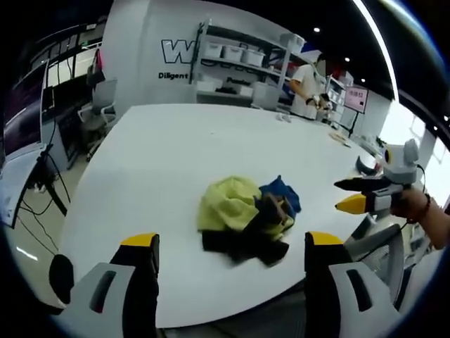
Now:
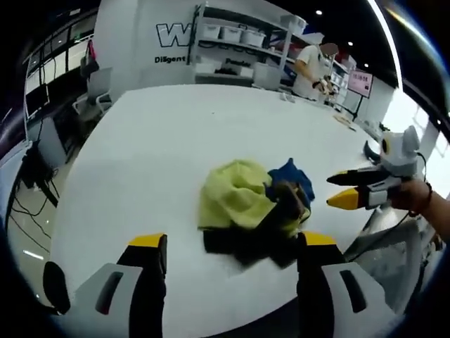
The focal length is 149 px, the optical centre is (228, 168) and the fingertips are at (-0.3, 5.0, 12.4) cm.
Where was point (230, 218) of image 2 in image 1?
[224, 222]
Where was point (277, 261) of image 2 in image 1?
[263, 260]
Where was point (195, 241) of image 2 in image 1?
[195, 241]
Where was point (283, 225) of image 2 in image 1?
[266, 229]
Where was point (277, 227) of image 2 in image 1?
[261, 231]
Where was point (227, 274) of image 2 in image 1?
[221, 270]
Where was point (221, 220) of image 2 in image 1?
[217, 224]
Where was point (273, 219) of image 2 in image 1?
[256, 224]
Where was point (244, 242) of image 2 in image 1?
[235, 243]
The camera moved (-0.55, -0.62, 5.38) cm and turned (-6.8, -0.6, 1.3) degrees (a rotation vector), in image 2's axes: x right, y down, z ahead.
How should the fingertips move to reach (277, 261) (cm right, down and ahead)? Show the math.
Match in image 1: (263, 260)
Lens distortion: large, but it has little effect on this depth
With the camera's turn undone = (263, 260) rotated by (6.8, 0.6, -1.3) degrees = (264, 237)
Shift in y = 237 - 261 = -24 px
Pixels from centre = 237 - 168 = 69 px
Depth = (focal length * move down - pixels from centre * move ahead) / shift = (149 * (-0.62) - 69 * 5.38) / (-24) = (-92.38 - 371.22) / (-24) = -463.6 / (-24) = 19.3 cm
Right of the camera ≈ 7.7 cm
Down from the camera ≈ 14.6 cm
From the fingertips = (right, down, depth) - fingertips = (7.7, 14.6, 19.3) - (-0.3, 5.0, 12.4) = (8.0, 9.6, 6.9) cm
Between the fingers? no
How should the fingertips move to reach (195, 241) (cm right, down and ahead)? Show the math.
Match in image 1: (195, 241)
Lens distortion: small
With the camera's turn undone = (195, 241) rotated by (6.8, 0.6, -1.3) degrees = (200, 221)
Shift in y = 221 - 241 = -20 px
Pixels from centre = 221 - 168 = 53 px
Depth = (focal length * move down - pixels from centre * move ahead) / shift = (149 * (-0.62) - 53 * 5.38) / (-20) = (-92.38 - 285.14) / (-20) = -377.52 / (-20) = 18.9 cm
Right of the camera ≈ -4.6 cm
Down from the camera ≈ 10.3 cm
From the fingertips = (right, down, depth) - fingertips = (-4.6, 10.3, 18.9) - (-0.3, 5.0, 12.4) = (-4.3, 5.3, 6.5) cm
Between the fingers? no
